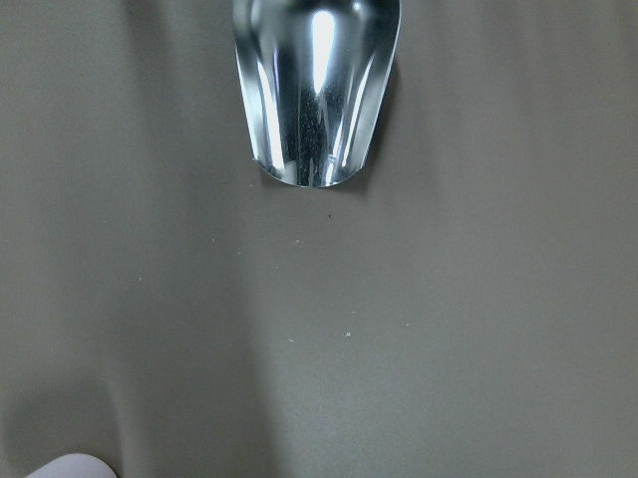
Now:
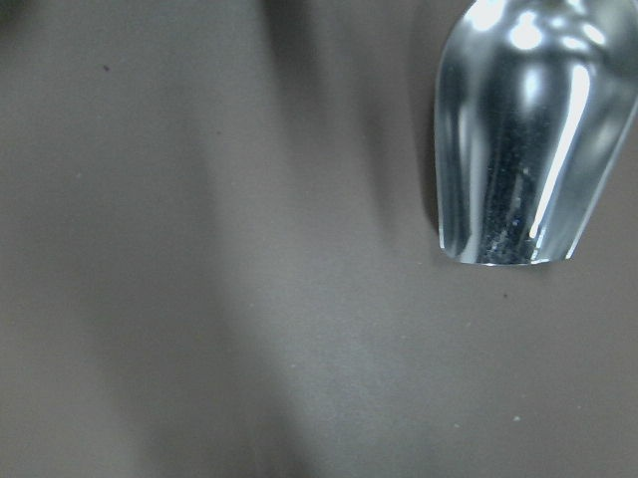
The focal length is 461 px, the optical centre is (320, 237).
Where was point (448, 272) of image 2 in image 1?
[276, 194]
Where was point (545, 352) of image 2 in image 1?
[370, 269]
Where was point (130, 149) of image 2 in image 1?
out of view
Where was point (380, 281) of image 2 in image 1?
[218, 202]
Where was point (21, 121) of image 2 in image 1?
out of view
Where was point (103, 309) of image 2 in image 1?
out of view
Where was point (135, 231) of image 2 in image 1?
out of view
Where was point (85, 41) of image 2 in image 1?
out of view
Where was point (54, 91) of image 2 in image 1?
out of view
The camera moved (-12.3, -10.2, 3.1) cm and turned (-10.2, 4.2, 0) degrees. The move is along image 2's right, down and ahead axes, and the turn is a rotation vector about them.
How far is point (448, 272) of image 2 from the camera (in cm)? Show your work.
Same point in image 1: (276, 194)
Lens distortion: small
Without the rotation = (276, 194) rotated by (10.2, -4.2, 0) degrees = (239, 108)
Disparity in x = 239 - 448 = -209 px
Pixels from centre = 239 - 320 = -81 px
Depth = (focal length * move right - pixels from centre * move ahead) / disparity = (461 * (-12.3) - (-81) * 3.1) / (-209) = (-5670.3 - (-251.1)) / (-209) = -5419.2 / (-209) = 25.9 cm
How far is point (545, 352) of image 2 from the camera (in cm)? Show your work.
Same point in image 1: (370, 269)
Lens distortion: small
Without the rotation = (370, 269) rotated by (10.2, -4.2, 0) degrees = (336, 187)
Disparity in x = 336 - 545 = -209 px
Pixels from centre = 336 - 320 = 16 px
Depth = (focal length * move right - pixels from centre * move ahead) / disparity = (461 * (-12.3) - 16 * 3.1) / (-209) = (-5670.3 - 49.6) / (-209) = -5719.9 / (-209) = 27.4 cm
